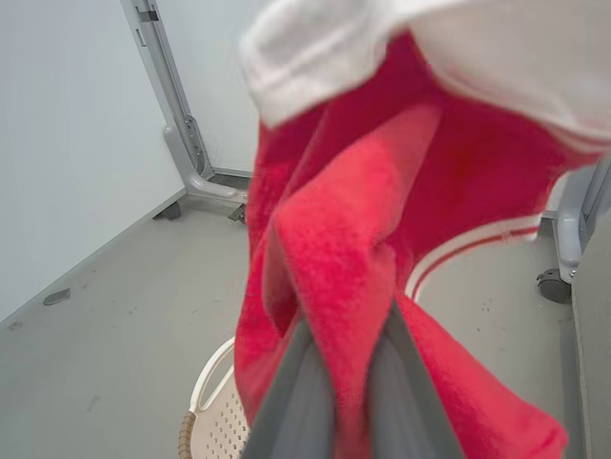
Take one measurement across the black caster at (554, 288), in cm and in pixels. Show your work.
Physical span ≈ 6.5 cm
Opposite edges: (543, 273), (565, 303)
Span in the image = √((565 - 543)² + (303 - 273)²) = 37 px
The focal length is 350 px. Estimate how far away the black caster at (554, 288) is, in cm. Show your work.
Distance = focal length × physical span / span in the image = 350 × 6.5 / 37 = 61.5 cm
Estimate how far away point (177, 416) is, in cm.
55.4
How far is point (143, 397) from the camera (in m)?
0.585
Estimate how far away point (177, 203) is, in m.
1.021
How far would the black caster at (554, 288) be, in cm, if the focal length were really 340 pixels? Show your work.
Distance = focal length × physical span / span in the image = 340 × 6.5 / 37 = 59.7 cm
